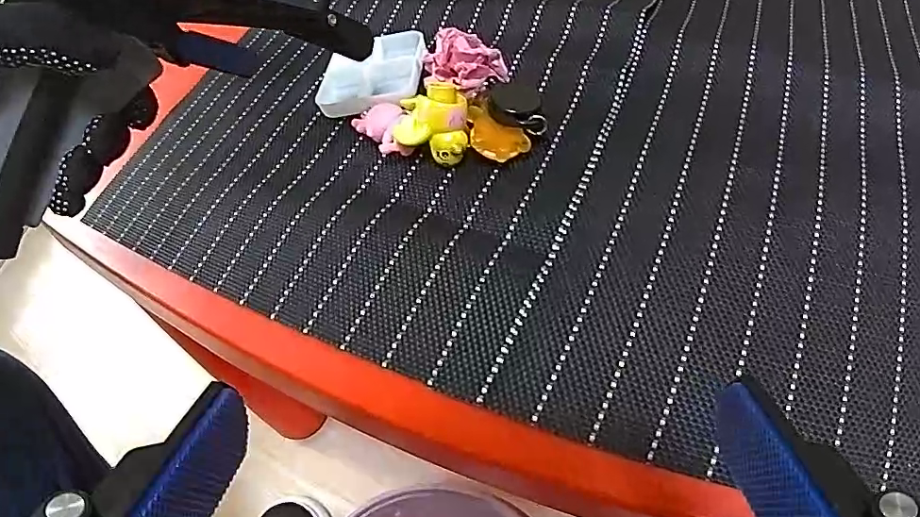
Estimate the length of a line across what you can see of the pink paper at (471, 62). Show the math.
Actual span ≈ 4.0 cm
Edges: (429, 53), (508, 71)
Span in pixels = sqrt((508 - 429)^2 + (71 - 53)^2) = 81 px
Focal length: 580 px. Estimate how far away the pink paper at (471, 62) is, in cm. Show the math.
Distance from the camera = focal length * actual span / span in pixels = 580 * 4.0 / 81 = 28.6 cm
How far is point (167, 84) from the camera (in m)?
0.401
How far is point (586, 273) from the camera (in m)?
0.217
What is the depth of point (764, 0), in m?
0.300
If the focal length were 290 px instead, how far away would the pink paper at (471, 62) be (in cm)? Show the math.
Distance from the camera = focal length * actual span / span in pixels = 290 * 4.0 / 81 = 14.3 cm
